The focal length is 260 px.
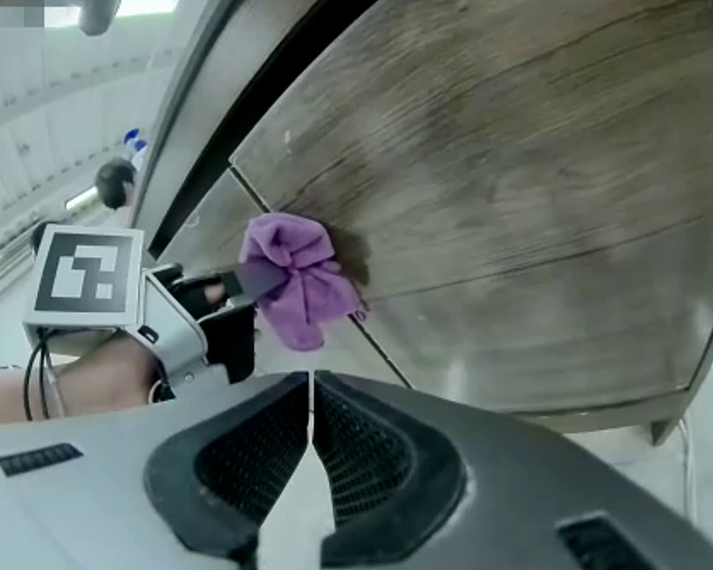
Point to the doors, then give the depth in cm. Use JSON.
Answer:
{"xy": [531, 152], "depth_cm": 13.0}

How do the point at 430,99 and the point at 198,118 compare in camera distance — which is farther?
the point at 198,118

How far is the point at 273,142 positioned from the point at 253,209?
3.23 inches

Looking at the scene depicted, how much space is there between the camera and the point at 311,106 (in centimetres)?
15.1

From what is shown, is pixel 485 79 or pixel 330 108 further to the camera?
pixel 330 108

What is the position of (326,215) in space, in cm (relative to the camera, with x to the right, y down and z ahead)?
(-2.5, -5.9, 21.5)

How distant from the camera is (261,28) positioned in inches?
4.37

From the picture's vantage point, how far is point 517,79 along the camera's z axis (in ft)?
0.342

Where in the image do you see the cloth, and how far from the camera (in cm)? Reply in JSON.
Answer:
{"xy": [295, 275], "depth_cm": 22.6}

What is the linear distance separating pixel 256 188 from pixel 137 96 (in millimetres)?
3992

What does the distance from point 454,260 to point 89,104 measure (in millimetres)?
3819

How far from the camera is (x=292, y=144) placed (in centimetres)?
17.6

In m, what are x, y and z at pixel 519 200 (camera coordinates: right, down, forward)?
(0.108, -0.051, 0.153)

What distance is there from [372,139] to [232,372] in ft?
0.659

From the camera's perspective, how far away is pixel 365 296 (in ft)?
0.887

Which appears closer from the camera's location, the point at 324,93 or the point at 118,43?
the point at 324,93

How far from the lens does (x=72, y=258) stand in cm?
8.9

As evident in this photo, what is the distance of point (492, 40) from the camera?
94 millimetres

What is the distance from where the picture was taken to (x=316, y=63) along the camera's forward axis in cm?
12.8
